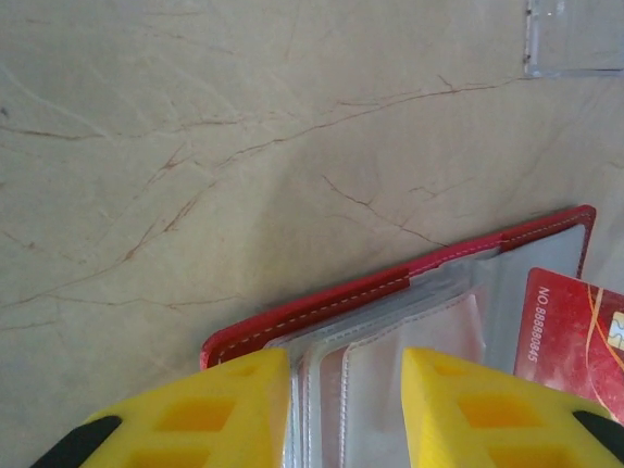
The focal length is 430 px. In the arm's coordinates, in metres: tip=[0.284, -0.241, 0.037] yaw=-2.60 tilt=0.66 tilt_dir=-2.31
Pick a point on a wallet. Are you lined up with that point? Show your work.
Wallet: pixel (452, 300)
Going straight down, the gripper lands at: (333, 360)
Gap right in the image ≈ 0.039 m
Gap up in the image ≈ 0.002 m
Image right, in the arm's axes = (cos(yaw), sin(yaw)) = (cos(-2.60), sin(-2.60)) = (-0.857, -0.516)
Image up, in the arm's axes = (-sin(yaw), cos(yaw)) = (0.516, -0.857)
Move = gap right × image right + gap up × image up = 0.039 × (-0.857, -0.516) + 0.002 × (0.516, -0.857) = (-0.032, -0.022) m
New position = tip + move = (0.284, -0.241) + (-0.032, -0.022) = (0.252, -0.263) m
Length of the move = √((-0.032)² + (-0.022)²) = 0.039 m
Lined up (within 0.02 m)? 0.039 ≥ 0.02, so no
